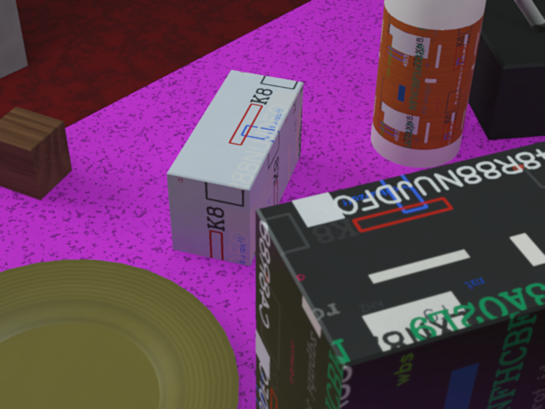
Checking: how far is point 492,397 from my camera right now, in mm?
245 millimeters.

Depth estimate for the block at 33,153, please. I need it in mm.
561 millimeters.

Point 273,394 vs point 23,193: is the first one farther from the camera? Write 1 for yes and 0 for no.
0

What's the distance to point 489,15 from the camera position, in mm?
650 millimeters.

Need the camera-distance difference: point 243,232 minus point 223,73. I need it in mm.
-177 millimeters.

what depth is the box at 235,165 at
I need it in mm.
517 millimeters.

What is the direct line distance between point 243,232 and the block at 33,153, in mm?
143 millimeters.

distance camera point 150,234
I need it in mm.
562 millimeters.

